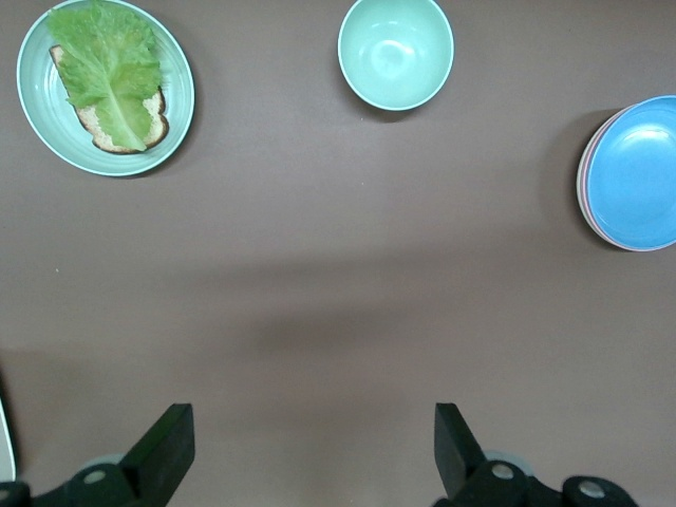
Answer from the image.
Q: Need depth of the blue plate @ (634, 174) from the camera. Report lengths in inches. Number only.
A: 22.0
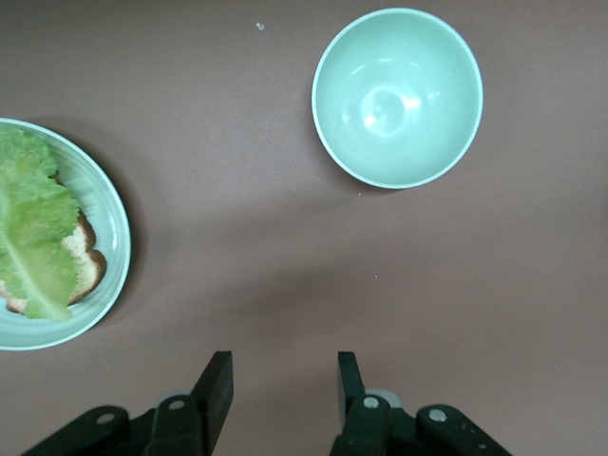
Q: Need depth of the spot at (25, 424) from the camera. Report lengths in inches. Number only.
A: 14.2
